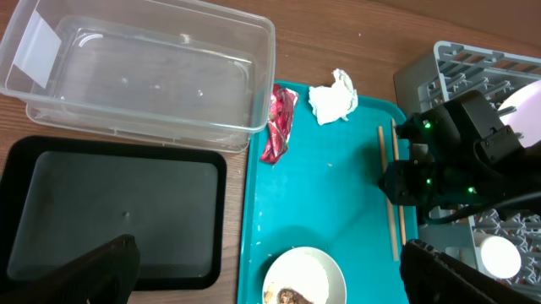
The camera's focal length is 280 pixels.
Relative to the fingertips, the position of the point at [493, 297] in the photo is lower.
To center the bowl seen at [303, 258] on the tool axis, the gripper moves 5 centimeters to the right and 25 centimeters down.
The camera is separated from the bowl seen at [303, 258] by 41 centimeters.
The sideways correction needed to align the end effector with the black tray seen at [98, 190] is 24 centimeters to the left.
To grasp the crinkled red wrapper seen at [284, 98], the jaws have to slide right.
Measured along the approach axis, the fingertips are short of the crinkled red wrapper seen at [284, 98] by 39 centimeters.
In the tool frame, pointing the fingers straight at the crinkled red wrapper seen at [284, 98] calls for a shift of 2 centimeters to the right and 5 centimeters down.
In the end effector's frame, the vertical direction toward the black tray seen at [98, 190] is down.
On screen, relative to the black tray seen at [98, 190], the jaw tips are lower.
